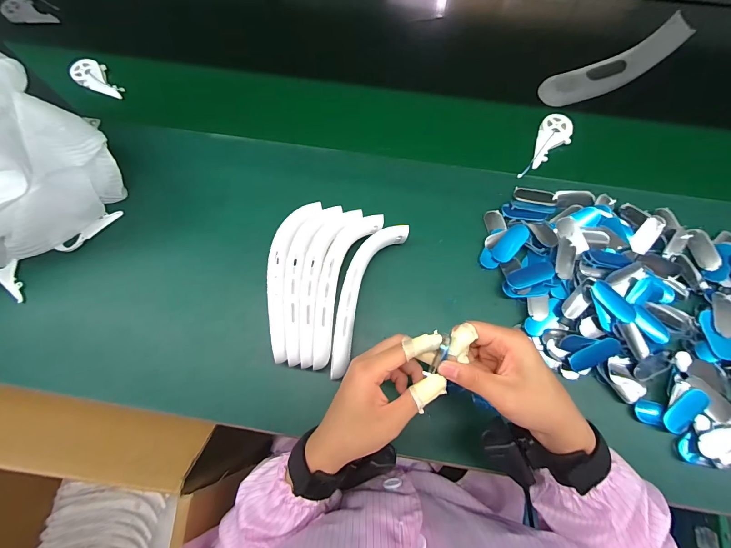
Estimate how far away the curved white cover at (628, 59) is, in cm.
52.6
